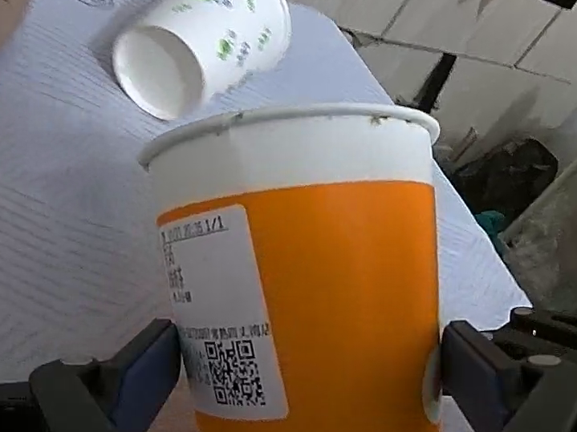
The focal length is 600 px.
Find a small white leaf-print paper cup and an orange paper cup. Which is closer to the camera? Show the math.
Small white leaf-print paper cup: at (224, 25), depth ≈ 27.6 cm
Orange paper cup: at (295, 216), depth ≈ 12.0 cm
Comparison: 12.0 < 27.6
Closer to the camera: orange paper cup
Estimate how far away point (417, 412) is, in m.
0.12
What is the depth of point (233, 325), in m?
0.12
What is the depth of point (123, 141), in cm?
26.5
